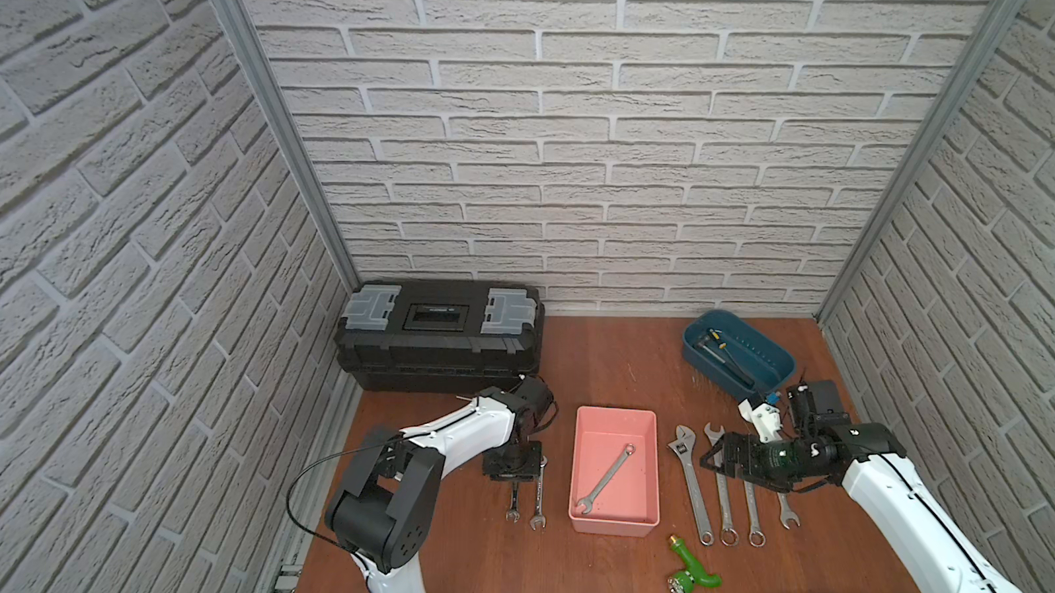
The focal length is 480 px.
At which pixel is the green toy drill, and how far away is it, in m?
(681, 584), 0.792 m
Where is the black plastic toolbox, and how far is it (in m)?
(493, 336), 0.961 m
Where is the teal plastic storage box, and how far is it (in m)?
(751, 367), 1.142 m
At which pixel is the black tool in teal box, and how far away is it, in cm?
(712, 340), 117.0 cm
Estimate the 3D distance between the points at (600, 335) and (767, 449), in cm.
56.9
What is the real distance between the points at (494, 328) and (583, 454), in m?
0.314
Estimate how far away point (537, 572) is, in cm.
83.2
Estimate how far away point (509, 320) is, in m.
0.972
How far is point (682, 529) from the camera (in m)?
0.889
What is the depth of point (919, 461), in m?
0.928
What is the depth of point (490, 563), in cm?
84.9
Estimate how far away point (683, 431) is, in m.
1.007
